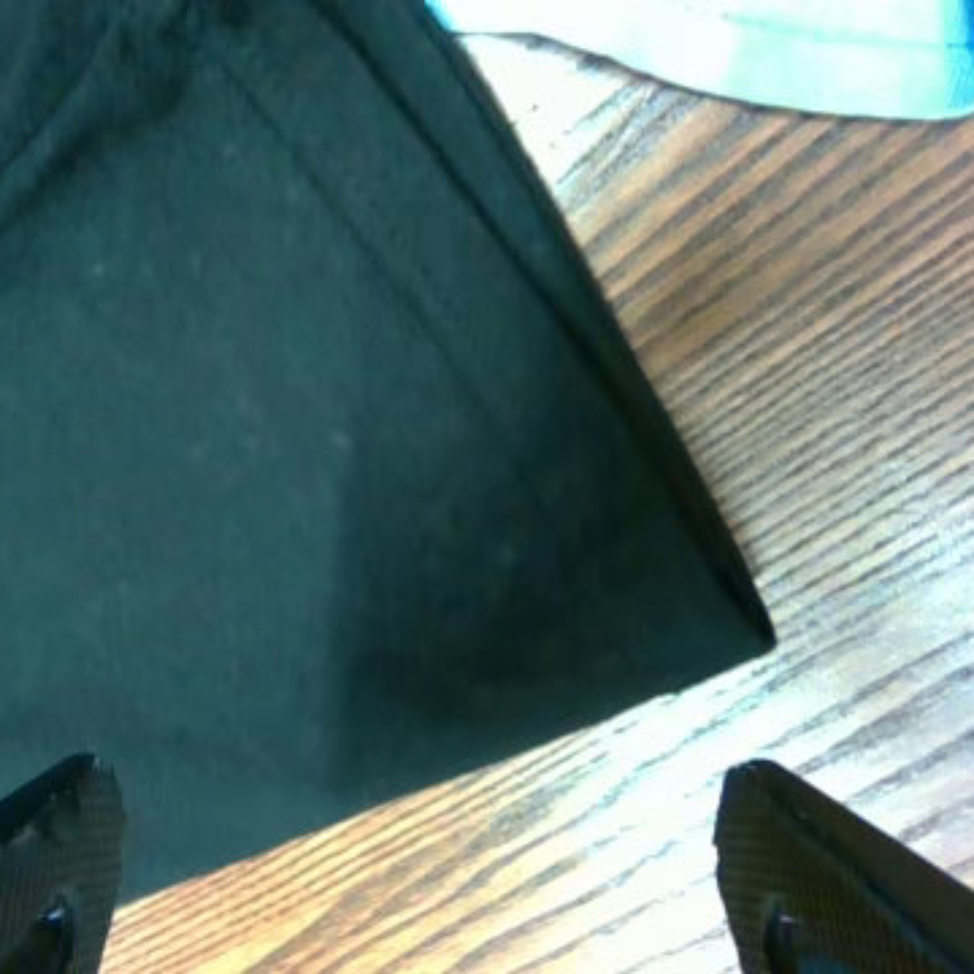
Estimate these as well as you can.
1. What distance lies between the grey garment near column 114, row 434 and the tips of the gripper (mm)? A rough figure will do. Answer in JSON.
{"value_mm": 99}
